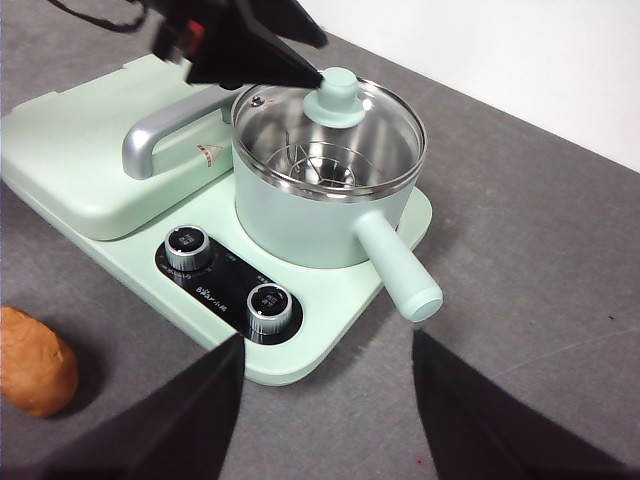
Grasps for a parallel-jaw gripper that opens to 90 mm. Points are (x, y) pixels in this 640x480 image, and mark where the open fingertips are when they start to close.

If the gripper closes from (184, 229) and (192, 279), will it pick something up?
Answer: Yes

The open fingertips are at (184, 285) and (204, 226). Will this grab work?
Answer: No

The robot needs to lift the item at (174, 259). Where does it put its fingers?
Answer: [[182, 216], [195, 294]]

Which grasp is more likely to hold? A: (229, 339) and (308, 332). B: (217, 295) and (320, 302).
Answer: B

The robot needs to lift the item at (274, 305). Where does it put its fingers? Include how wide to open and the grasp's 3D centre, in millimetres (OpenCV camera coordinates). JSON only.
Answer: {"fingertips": [[232, 309], [305, 314]], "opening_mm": 54, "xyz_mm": [-44, 55, 338]}

